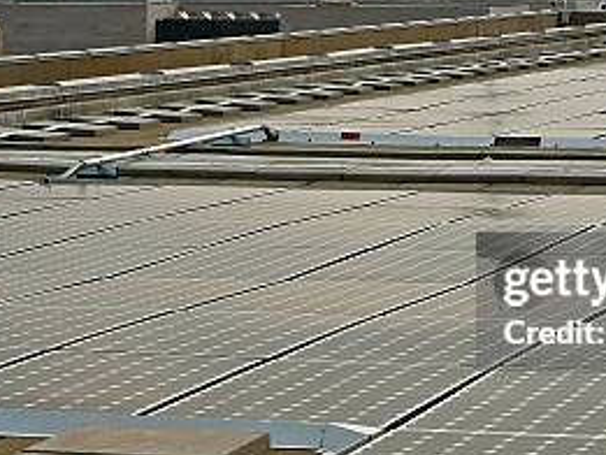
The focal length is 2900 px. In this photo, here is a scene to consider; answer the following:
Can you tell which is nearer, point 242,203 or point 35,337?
point 35,337

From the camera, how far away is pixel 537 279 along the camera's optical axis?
38.8ft

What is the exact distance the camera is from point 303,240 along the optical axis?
13468 millimetres

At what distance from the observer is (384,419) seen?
8.75 m

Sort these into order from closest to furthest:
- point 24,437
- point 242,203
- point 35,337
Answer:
point 24,437
point 35,337
point 242,203

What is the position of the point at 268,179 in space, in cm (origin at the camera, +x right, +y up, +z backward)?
(-20, 27, -1655)

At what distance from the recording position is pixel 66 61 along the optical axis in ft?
86.4

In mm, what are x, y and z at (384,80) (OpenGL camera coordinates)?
(752, 1364, -26825)

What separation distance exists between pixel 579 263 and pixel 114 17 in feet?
215

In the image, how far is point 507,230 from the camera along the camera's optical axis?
13.6 m

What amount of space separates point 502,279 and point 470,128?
340 inches

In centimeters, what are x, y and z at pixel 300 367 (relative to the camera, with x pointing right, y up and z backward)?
(-1, -47, -968)

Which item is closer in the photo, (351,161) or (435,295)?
(435,295)

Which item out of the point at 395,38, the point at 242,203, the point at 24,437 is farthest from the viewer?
the point at 395,38

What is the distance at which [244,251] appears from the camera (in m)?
13.0

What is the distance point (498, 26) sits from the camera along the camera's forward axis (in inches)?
1504

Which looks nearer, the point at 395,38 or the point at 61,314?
the point at 61,314

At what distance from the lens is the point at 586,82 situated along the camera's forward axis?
1056 inches

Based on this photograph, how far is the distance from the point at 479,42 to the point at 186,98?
10.1 m

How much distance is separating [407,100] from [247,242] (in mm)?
10834

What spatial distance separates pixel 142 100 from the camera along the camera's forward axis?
23.3 metres

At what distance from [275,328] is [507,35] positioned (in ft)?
83.8

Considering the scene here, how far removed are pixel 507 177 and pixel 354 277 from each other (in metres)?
4.16
